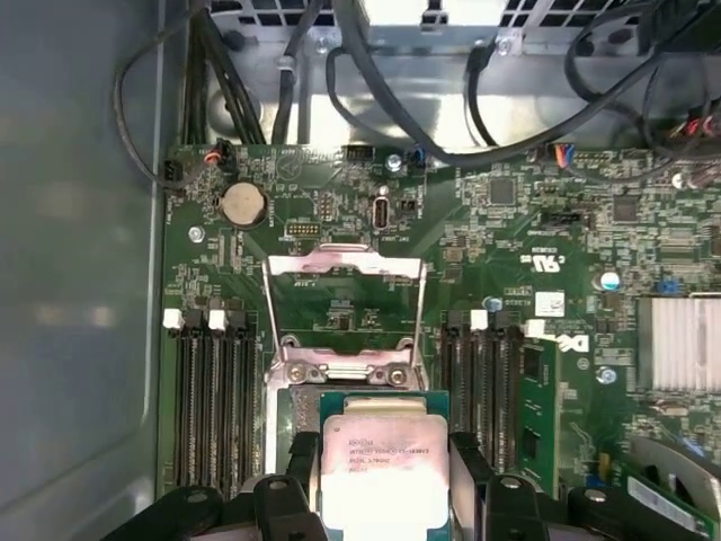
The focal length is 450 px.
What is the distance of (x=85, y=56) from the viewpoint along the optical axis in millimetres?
156

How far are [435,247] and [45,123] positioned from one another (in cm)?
15.6

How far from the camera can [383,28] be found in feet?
0.445

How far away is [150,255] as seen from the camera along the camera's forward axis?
0.209 metres

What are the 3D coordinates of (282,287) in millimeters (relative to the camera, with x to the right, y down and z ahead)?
(-36, 6, 213)

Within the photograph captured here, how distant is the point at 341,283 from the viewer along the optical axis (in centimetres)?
21.2

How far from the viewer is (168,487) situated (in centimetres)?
21.0

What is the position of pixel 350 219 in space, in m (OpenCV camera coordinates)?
(-0.003, -0.027, 0.213)

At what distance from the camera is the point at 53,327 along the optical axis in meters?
0.143

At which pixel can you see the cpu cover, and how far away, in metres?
(344,264), 0.211 metres

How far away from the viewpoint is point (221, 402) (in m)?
0.209

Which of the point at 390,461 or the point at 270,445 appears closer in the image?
the point at 390,461

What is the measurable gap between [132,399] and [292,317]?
7.8 cm

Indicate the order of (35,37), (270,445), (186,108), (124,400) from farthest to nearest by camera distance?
(186,108) > (270,445) > (124,400) > (35,37)

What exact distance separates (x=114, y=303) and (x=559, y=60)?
24.0 cm

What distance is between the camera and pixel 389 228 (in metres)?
0.212

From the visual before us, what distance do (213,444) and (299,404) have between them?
0.046 m

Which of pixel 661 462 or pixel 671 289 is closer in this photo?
pixel 661 462
